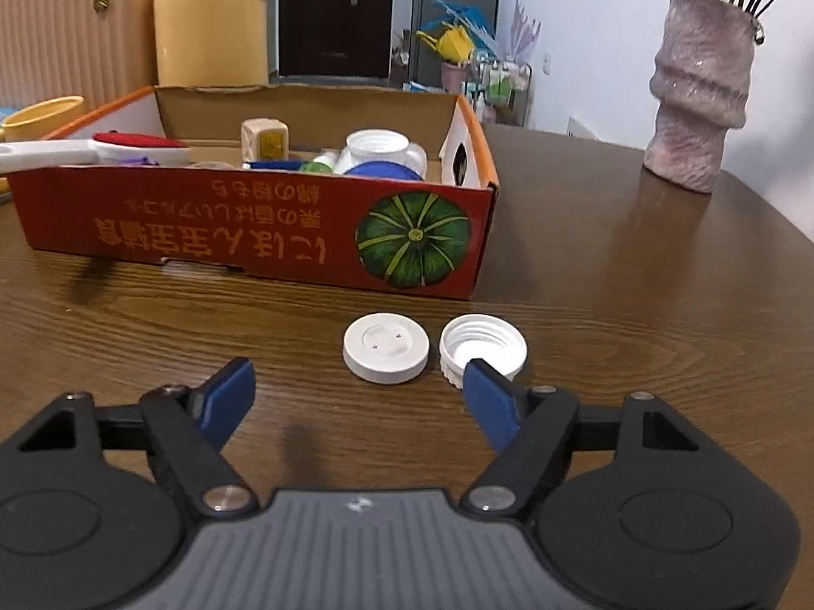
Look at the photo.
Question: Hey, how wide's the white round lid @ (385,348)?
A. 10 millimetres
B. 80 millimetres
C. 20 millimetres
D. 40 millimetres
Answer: D

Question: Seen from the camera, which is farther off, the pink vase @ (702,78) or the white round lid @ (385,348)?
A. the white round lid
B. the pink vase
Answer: B

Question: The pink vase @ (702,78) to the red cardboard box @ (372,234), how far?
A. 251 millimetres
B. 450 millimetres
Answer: B

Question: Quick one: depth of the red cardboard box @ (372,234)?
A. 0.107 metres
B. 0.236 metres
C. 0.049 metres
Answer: B

